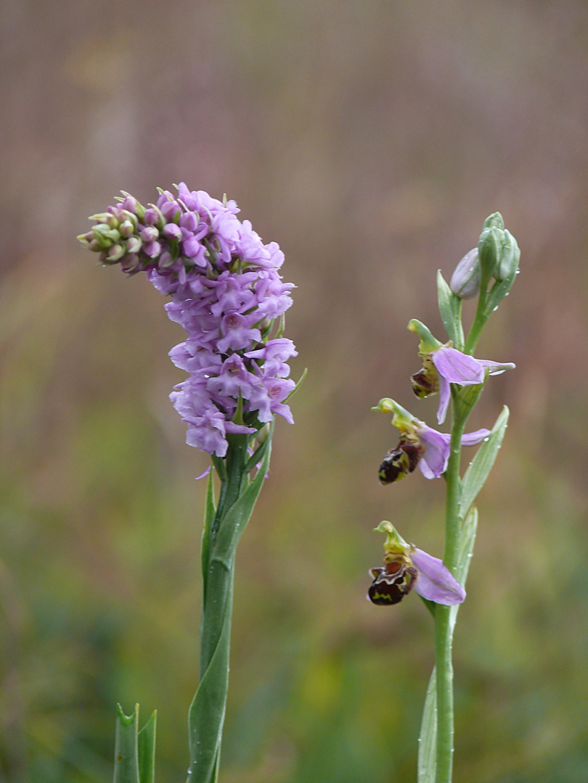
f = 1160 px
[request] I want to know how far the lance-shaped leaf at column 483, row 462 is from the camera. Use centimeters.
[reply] ~28.2 centimetres
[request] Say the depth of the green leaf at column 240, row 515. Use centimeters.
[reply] ~27.6 centimetres
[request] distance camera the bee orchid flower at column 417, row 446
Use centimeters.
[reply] ~27.8 centimetres
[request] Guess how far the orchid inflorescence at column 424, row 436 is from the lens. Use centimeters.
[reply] ~27.9 centimetres
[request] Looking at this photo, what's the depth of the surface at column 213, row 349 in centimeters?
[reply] ~27.6 centimetres
